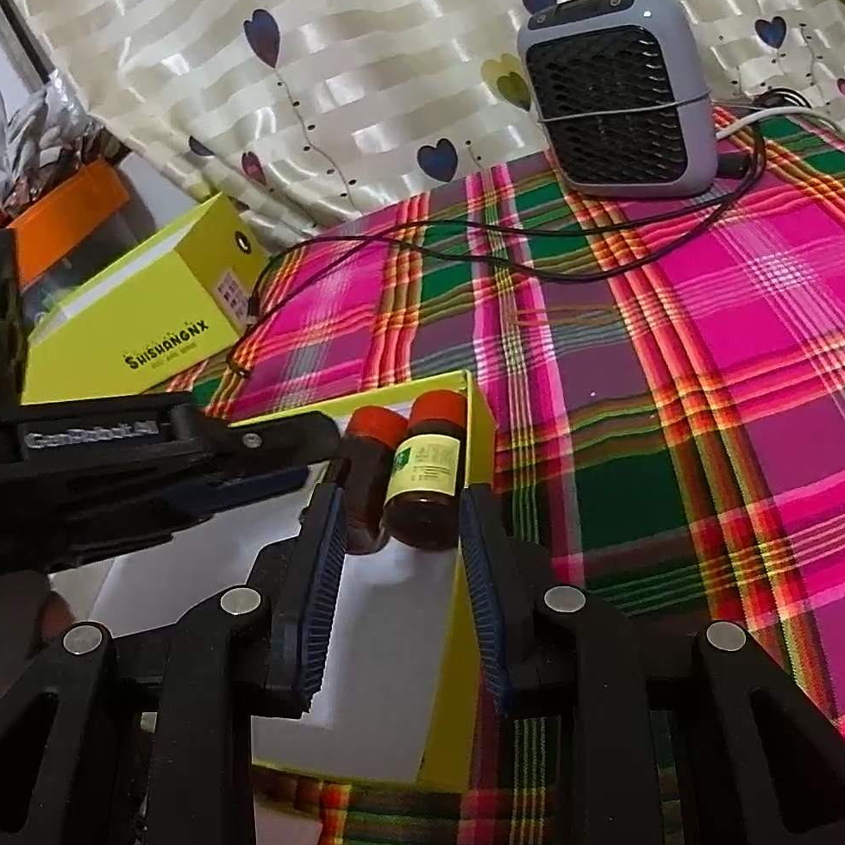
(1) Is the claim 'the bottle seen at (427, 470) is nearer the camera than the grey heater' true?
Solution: yes
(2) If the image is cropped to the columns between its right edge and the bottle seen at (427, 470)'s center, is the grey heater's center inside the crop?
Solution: yes
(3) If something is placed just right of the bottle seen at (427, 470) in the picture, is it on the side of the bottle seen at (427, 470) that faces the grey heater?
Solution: yes
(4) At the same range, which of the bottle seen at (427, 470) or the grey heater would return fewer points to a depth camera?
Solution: the bottle
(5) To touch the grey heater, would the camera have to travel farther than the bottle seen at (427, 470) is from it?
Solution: yes
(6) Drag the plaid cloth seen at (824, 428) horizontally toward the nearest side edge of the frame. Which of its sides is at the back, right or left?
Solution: left
